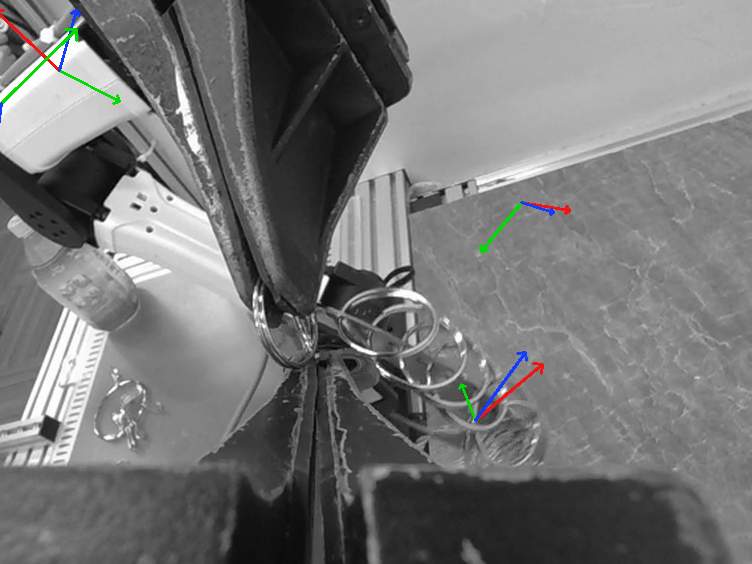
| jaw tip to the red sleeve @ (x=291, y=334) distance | 2.3 cm |
